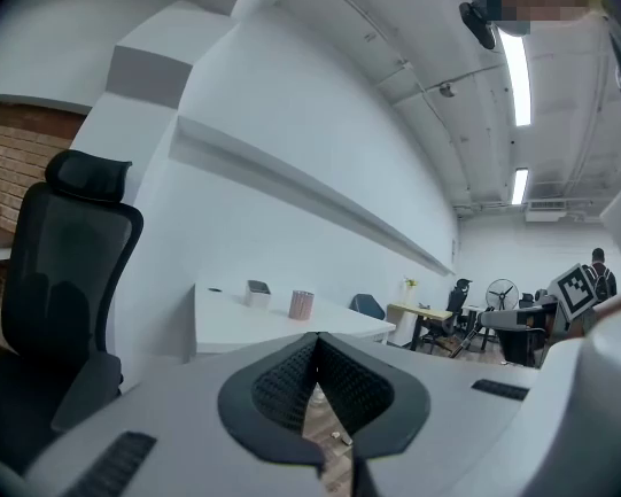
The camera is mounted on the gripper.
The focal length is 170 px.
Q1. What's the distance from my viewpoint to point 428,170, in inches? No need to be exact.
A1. 96 inches.

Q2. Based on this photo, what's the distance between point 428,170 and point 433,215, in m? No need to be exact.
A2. 0.79 metres.

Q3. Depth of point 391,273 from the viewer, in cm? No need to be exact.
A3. 193 centimetres.

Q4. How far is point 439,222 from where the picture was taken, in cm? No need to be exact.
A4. 269 centimetres.

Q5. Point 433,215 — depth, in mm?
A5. 2469 millimetres.

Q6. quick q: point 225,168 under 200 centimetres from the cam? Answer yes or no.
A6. Yes.

